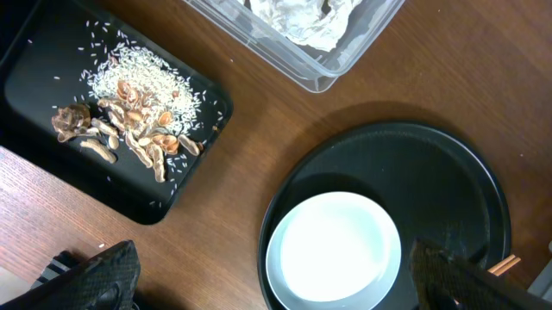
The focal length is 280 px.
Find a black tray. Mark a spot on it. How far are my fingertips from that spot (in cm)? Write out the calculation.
Where the fingertips would meet: at (274, 254), depth ≈ 9.5 cm
Black tray: at (43, 56), depth ≈ 32.8 cm
Forward = object depth - fingertip depth = 32.8 - 9.5 = 23.3 cm
Right of the fingertips ≈ -27.5 cm
Down from the fingertips ≈ -15.2 cm
Straight-line distance = √(forward² + right² + down²) = √(23.3² + (-27.5)² + (-15.2)²) = 39.1 cm
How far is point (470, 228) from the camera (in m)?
0.412
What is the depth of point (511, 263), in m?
0.399
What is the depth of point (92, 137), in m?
0.342
